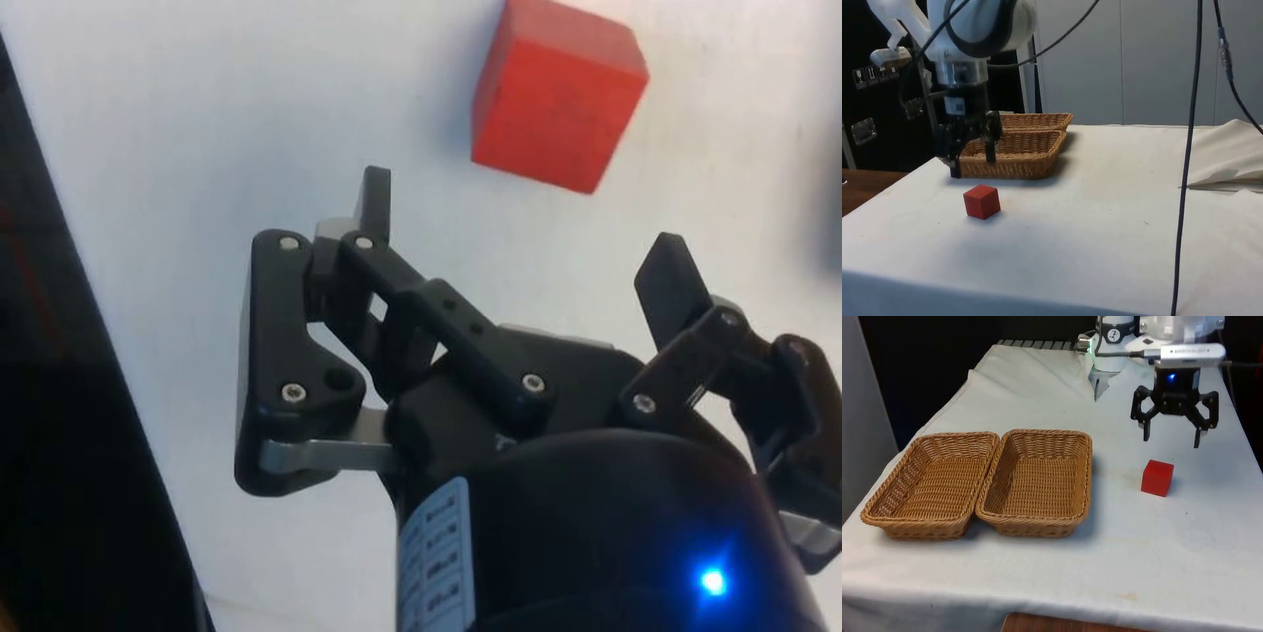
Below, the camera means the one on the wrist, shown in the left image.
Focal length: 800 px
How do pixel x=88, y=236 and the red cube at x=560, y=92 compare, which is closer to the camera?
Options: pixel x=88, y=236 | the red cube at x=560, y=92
the red cube at x=560, y=92
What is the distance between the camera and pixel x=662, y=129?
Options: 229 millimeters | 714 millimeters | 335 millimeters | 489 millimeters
335 millimeters
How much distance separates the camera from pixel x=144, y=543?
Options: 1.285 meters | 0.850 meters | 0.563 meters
1.285 meters
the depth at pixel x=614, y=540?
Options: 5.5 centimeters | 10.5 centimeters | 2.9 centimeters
10.5 centimeters
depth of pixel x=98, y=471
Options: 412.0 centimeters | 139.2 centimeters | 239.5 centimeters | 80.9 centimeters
139.2 centimeters
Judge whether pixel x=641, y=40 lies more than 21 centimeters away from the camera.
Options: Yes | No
Yes
